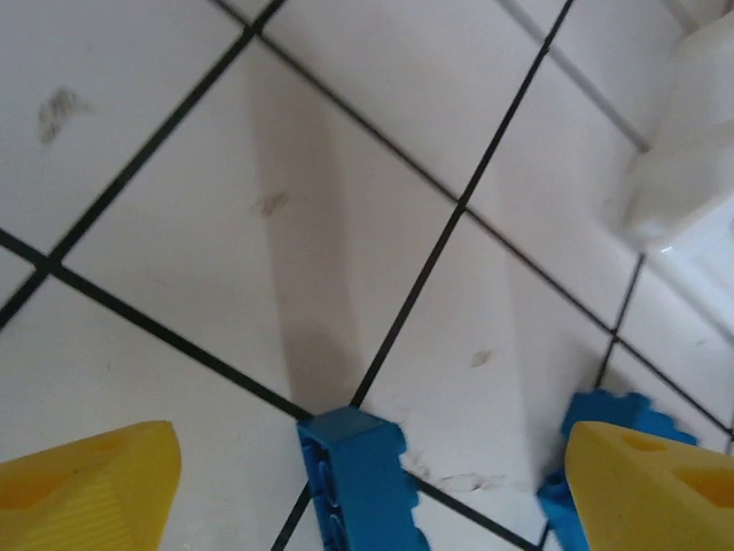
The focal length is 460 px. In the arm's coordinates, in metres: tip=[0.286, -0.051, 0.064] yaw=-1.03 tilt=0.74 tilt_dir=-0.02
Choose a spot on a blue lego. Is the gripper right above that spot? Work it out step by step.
Blue lego: at (357, 476)
Where the gripper would land: (291, 408)
Error right in the picture ≈ 0.010 m
Error up in the picture ≈ -0.015 m
Picture right, in the arm's axes = (cos(yaw), sin(yaw)) = (cos(-1.03), sin(-1.03)) = (0.515, -0.857)
Picture up, in the arm's axes = (-sin(yaw), cos(yaw)) = (0.857, 0.515)
Move = error right × picture right + error up × picture up = 0.010 × (0.515, -0.857) + (-0.015) × (0.857, 0.515) = (-0.008, -0.016) m
New position = tip + move = (0.286, -0.051) + (-0.008, -0.016) = (0.278, -0.067) m
Distance to move = √((-0.008)² + (-0.016)²) = 0.018 m
Lined up (within 0.02 m)? 0.018 < 0.02, so yes
